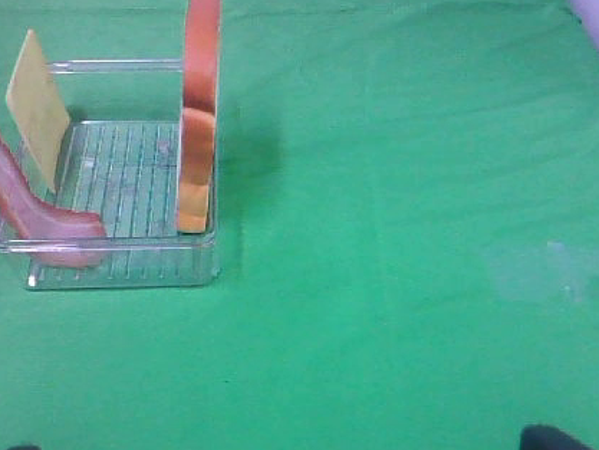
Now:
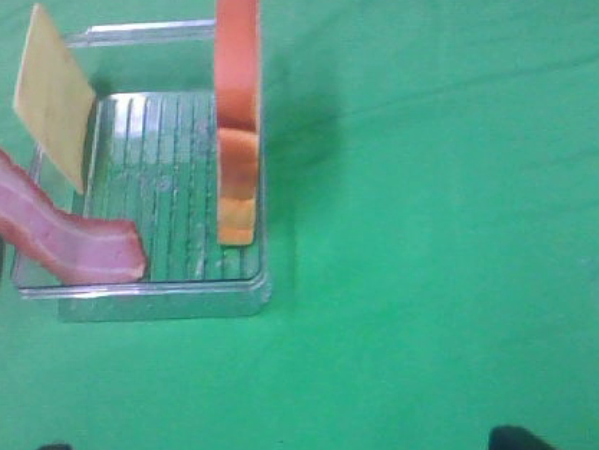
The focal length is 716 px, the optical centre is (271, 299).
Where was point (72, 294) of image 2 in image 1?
[46, 248]
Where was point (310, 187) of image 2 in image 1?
[255, 192]
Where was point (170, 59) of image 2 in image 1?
[137, 97]
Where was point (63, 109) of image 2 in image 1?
[44, 120]
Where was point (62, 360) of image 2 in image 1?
[29, 318]
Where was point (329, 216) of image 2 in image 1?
[271, 213]
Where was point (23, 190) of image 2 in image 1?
[8, 166]
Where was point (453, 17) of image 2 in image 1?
[374, 77]
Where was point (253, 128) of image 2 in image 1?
[212, 111]
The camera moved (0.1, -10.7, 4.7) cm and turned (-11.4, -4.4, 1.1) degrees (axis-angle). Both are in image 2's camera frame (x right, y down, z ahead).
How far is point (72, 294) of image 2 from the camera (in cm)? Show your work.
In image 1: (46, 248)
Lens distortion: small
With the camera's turn undone = (46, 248) rotated by (11.4, 4.4, -1.1) degrees = (96, 107)
Shift in y = 107 - 294 = -187 px
Pixels from centre = 107 - 299 = -192 px
Depth = (focal length * move down - pixels from centre * move ahead) / shift = (716 * (-10.7) - (-192) * 4.7) / (-187) = (-7661.2 - (-902.4)) / (-187) = -6758.8 / (-187) = 36.1 cm
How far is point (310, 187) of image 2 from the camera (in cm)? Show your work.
In image 1: (255, 192)
Lens distortion: small
With the camera's turn undone = (255, 192) rotated by (11.4, 4.4, -1.1) degrees = (307, 39)
Shift in y = 39 - 187 = -148 px
Pixels from centre = 39 - 299 = -260 px
Depth = (focal length * move down - pixels from centre * move ahead) / shift = (716 * (-10.7) - (-260) * 4.7) / (-148) = (-7661.2 - (-1222)) / (-148) = -6439.2 / (-148) = 43.5 cm
